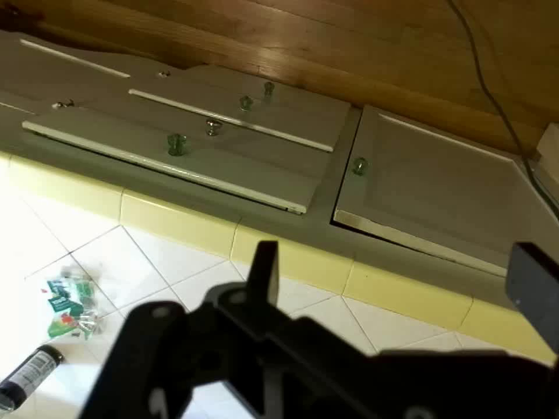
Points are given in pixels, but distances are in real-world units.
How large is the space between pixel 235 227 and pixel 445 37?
2.975 feet

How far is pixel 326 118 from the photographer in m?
1.018

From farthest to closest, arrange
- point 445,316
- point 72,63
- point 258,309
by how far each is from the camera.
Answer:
point 72,63, point 445,316, point 258,309

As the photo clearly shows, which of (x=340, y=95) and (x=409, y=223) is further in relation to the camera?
(x=340, y=95)

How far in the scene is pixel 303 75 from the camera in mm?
1246

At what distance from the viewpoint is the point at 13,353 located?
76.6cm

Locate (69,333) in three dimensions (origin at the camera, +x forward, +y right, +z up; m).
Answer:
(0.706, -0.333, -0.198)

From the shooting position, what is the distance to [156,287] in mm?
620

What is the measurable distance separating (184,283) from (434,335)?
34.6 cm

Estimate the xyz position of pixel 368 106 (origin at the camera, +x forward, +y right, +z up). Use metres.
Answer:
(1.236, 0.262, 0.301)

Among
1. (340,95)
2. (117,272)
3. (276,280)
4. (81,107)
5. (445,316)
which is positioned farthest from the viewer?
(340,95)

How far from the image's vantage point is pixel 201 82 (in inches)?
41.41

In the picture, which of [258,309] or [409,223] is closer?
[258,309]

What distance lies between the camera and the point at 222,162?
67.3 cm

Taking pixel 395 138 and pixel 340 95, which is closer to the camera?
pixel 395 138

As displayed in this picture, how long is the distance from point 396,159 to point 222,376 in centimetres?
83.2

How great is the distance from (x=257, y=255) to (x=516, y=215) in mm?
765

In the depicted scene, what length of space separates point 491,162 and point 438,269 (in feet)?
2.132

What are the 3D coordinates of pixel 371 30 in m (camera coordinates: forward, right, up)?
(1.152, 0.251, 0.489)

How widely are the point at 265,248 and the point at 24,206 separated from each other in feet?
1.862

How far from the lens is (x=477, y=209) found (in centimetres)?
75.2

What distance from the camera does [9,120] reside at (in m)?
0.659

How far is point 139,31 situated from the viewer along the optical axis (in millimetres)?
1300
